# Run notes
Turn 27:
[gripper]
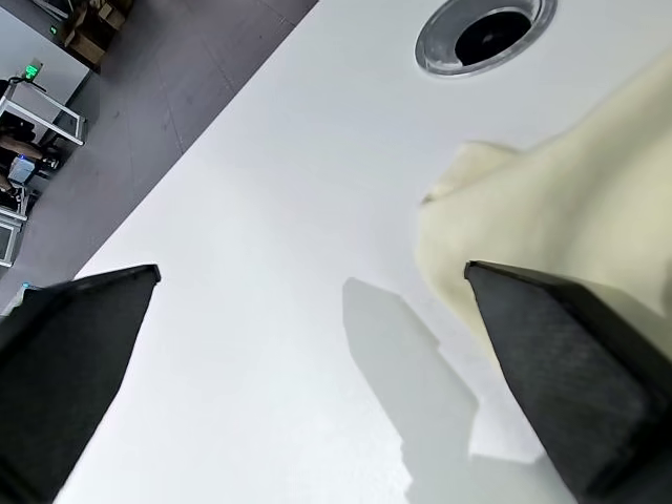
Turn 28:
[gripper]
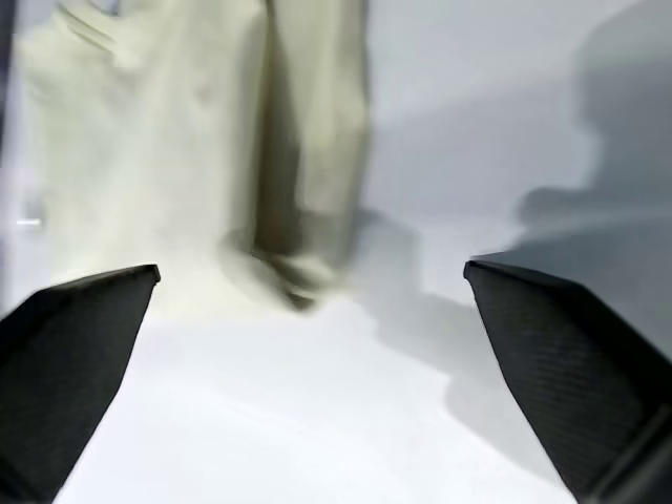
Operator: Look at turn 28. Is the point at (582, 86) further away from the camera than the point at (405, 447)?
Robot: no
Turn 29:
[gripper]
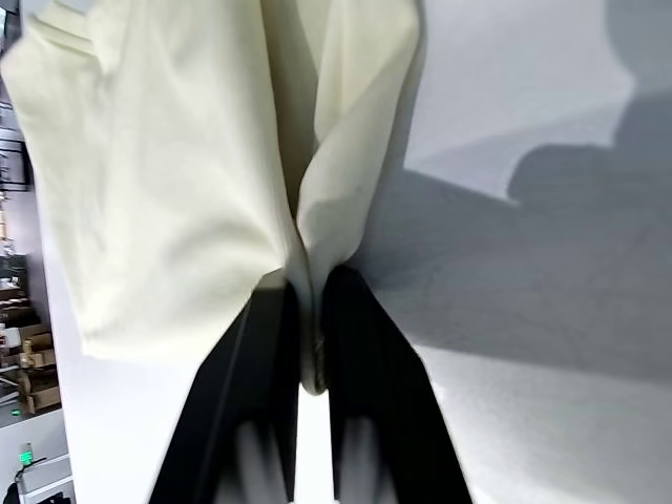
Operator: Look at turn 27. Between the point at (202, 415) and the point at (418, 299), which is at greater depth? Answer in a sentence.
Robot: It would be the point at (202, 415).
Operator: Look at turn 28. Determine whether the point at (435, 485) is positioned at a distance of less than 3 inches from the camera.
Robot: no
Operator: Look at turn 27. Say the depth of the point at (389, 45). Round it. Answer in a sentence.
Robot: The camera is 8 inches from the point at (389, 45).
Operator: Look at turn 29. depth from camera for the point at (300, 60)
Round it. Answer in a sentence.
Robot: It's about 4 inches away.
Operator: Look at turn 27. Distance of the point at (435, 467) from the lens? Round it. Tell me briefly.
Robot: Close to 5 inches.
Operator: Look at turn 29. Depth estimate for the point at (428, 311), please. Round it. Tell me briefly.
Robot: Estimated at 3 inches.
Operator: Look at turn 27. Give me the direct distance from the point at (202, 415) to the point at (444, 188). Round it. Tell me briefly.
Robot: About 7 inches apart.
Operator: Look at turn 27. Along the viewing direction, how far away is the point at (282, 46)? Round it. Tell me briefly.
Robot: Estimated at 11 inches.
